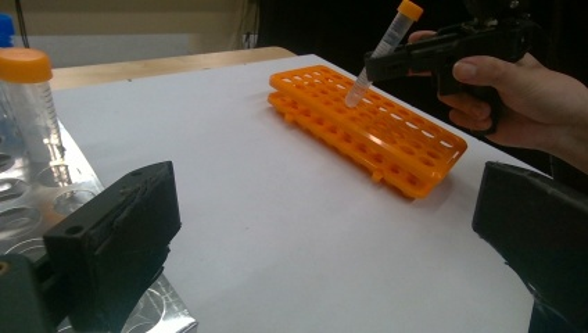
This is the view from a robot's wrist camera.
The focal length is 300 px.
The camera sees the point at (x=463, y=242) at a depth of 304 millimeters.
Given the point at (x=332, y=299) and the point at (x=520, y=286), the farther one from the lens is the point at (x=520, y=286).
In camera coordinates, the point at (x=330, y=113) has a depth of 354 millimeters.
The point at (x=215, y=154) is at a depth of 322 millimeters.
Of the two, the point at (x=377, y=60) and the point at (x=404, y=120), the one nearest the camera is the point at (x=377, y=60).
